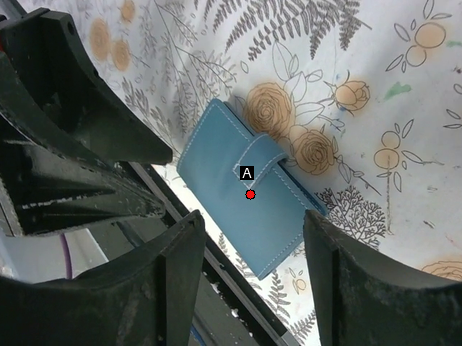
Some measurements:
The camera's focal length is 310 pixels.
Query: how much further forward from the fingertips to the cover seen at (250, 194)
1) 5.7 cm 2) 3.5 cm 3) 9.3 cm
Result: 2)
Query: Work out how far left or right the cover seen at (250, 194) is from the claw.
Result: left by 0.3 cm
